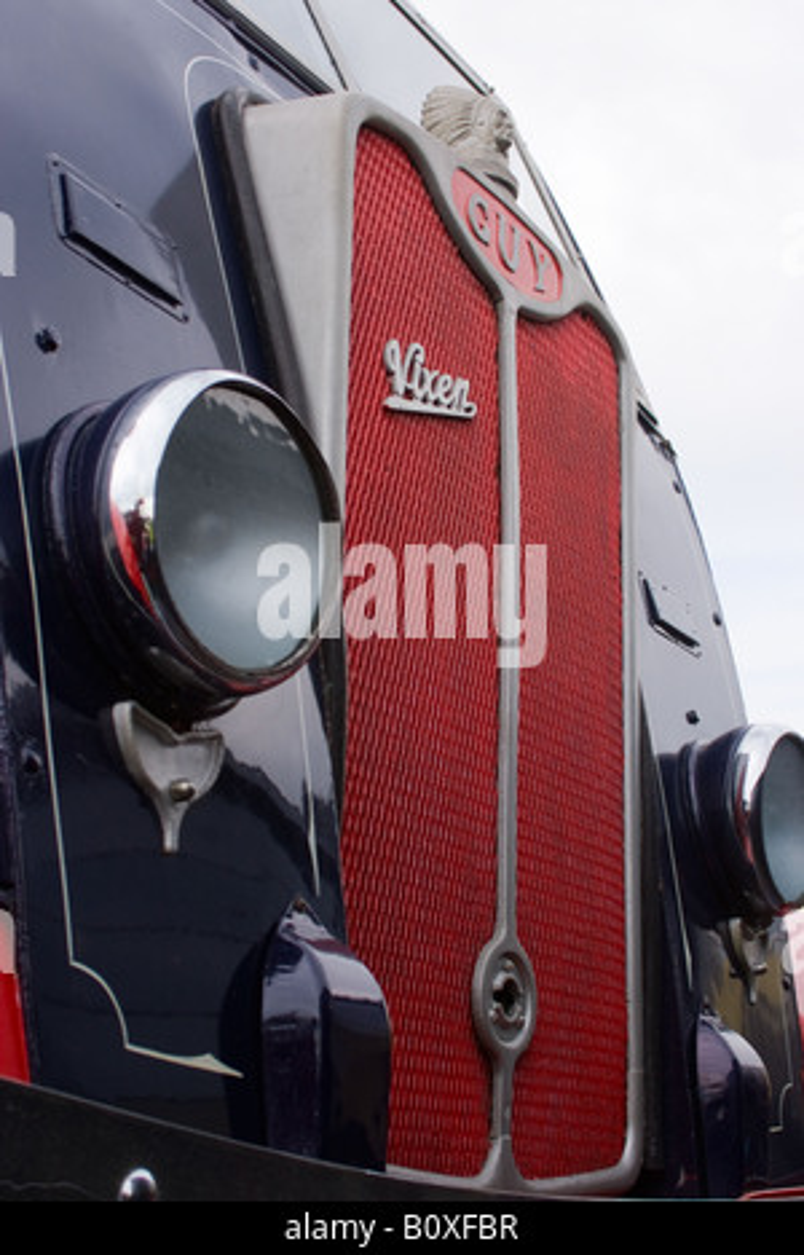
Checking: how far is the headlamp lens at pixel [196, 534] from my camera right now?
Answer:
approx. 1.73 m
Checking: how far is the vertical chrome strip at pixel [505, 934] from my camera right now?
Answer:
approx. 2.16 m
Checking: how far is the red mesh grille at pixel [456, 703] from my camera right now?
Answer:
approx. 2.17 m
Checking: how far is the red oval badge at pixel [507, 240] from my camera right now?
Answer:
approx. 2.37 m
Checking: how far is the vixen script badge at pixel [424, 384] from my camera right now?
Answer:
approx. 2.20 m
